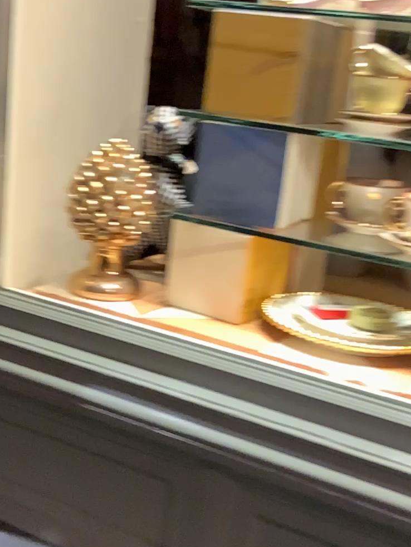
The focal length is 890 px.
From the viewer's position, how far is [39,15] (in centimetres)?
135

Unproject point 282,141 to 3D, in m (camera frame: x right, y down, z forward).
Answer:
(0.11, -0.19, 1.30)

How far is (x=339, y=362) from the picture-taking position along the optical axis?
1.19 meters

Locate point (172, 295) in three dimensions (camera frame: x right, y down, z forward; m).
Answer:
(-0.05, 0.03, 1.40)

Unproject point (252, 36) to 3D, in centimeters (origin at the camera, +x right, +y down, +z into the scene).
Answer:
(7, -33, 127)

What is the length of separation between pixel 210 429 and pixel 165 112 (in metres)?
0.63

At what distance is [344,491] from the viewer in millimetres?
1000

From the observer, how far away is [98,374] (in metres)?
1.16

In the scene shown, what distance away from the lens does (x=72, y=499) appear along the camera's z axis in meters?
1.23

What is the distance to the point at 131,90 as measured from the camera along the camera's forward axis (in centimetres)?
164

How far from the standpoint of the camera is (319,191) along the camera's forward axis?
1.40m

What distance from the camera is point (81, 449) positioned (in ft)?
3.97

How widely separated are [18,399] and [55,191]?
1.29 feet

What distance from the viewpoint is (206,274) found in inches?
53.6
